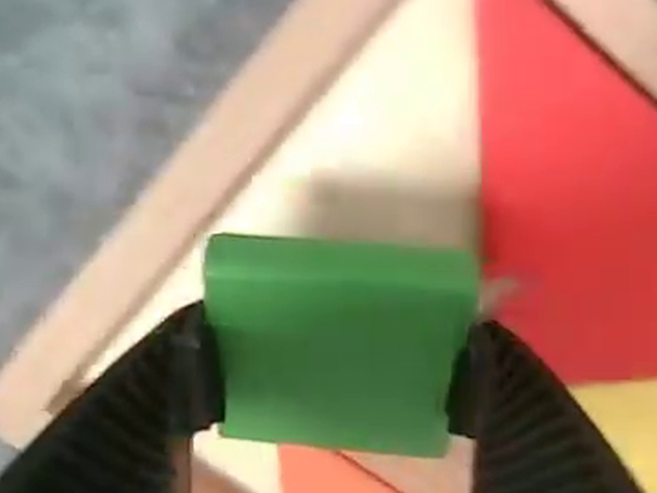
does the spot at pixel <533, 459> sit closer to the lens than the spot at pixel <212, 179> does
(yes/no)
yes
Does the spot at pixel <572, 444> fall at a range of less than 70 mm from the camera? (yes/no)
no
Please estimate how far the spot at pixel <533, 459> lies from the spot at pixel <48, 11>. Report lengths in mm. Tell me briefly.
About 92 mm apart.
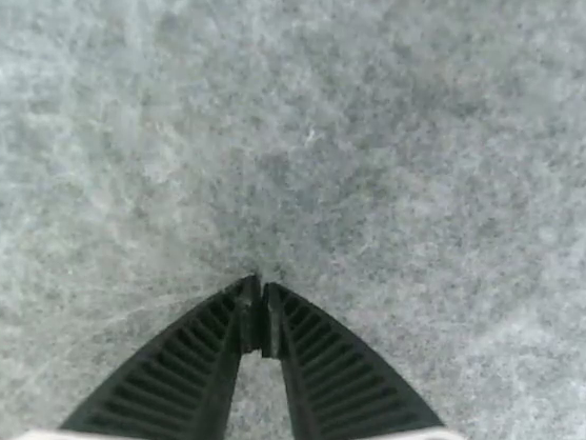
Does the spot at pixel <5, 194> fall at a range of less than 200 mm from the camera? (yes/no)
yes
Please estimate how far the spot at pixel <234, 139> lies from the spot at pixel <552, 143>. Report lengths in mm. Tell me briefly.
About 79 mm apart.
